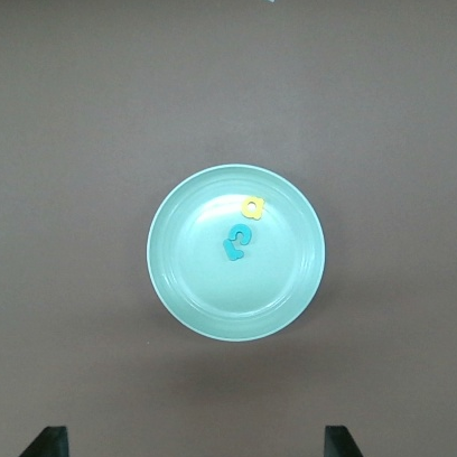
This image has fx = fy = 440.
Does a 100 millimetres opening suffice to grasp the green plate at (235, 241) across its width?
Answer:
No
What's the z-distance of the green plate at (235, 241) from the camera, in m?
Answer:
About 0.499 metres
